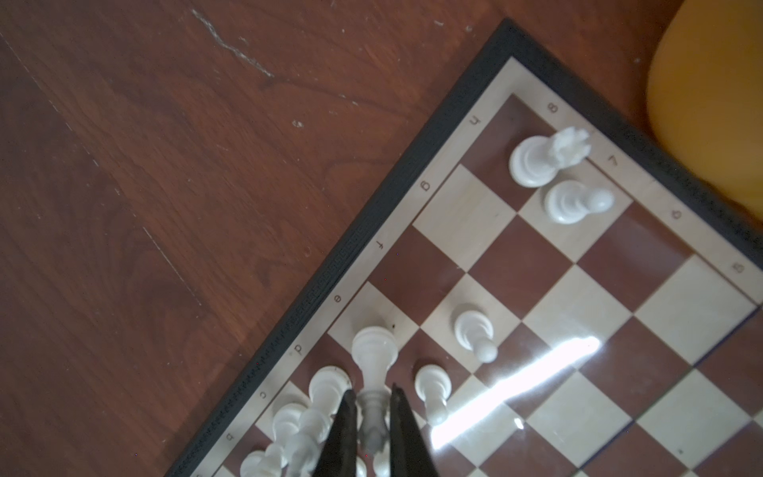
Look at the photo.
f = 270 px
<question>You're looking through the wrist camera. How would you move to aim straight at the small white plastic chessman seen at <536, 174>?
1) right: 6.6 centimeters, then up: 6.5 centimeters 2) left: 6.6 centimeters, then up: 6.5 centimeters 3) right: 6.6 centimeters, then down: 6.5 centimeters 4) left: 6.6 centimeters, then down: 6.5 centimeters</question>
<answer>1) right: 6.6 centimeters, then up: 6.5 centimeters</answer>
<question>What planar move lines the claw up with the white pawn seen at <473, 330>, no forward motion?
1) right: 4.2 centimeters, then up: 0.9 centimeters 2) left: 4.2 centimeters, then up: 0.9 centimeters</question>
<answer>1) right: 4.2 centimeters, then up: 0.9 centimeters</answer>
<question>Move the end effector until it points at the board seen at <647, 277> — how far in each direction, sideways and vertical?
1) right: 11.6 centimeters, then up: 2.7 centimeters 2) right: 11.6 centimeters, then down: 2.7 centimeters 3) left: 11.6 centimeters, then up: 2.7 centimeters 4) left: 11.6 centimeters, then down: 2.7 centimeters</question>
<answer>1) right: 11.6 centimeters, then up: 2.7 centimeters</answer>
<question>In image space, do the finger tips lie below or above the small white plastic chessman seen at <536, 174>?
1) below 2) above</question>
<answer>1) below</answer>
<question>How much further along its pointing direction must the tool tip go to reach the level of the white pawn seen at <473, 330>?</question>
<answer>2.4 centimeters.</answer>
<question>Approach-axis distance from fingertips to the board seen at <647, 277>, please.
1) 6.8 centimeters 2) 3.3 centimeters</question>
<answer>2) 3.3 centimeters</answer>
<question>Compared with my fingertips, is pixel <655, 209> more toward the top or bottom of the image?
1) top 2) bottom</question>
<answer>1) top</answer>
